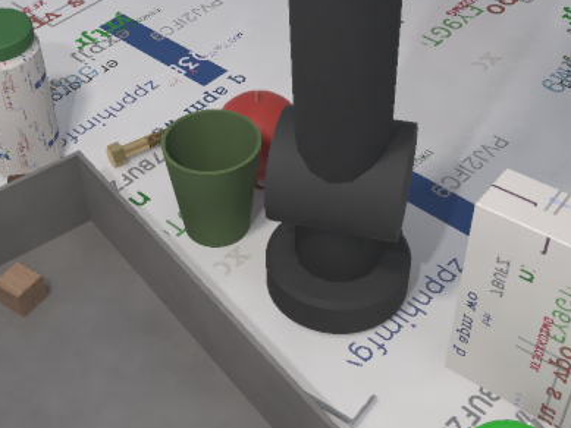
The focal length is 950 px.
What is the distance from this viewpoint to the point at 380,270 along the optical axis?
686mm

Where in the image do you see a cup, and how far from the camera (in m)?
(213, 194), 0.697 m

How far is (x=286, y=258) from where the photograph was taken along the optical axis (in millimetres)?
694

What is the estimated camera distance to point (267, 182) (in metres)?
0.616

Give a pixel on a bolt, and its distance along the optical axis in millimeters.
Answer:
(132, 148), 817 millimeters

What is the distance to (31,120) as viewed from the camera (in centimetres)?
76.6

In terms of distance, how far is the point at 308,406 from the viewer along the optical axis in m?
0.559

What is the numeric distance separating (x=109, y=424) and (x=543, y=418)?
0.940 feet

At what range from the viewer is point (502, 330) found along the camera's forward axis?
609mm

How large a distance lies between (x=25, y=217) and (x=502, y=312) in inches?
14.22

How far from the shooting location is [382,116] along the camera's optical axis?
572 mm

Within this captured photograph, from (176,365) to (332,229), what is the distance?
0.148m

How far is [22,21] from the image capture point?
0.735 meters

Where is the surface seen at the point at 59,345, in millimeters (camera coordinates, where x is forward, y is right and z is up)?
(677, -164, -96)

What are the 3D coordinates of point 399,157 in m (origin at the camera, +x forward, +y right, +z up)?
(0.602, 0.071, 0.036)
